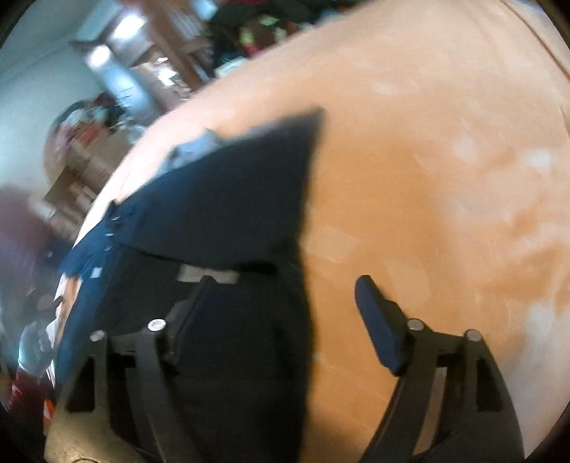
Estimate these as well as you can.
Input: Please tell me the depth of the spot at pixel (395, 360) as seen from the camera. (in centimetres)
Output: 6.4 centimetres
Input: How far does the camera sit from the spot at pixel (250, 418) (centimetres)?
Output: 10.6 centimetres
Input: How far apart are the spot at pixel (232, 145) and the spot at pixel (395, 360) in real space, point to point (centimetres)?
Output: 34.9 centimetres
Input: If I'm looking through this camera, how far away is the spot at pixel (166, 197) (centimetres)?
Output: 33.4 centimetres
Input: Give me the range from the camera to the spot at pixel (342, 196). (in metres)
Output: 0.195 metres
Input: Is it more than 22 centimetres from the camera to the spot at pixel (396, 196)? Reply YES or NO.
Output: NO
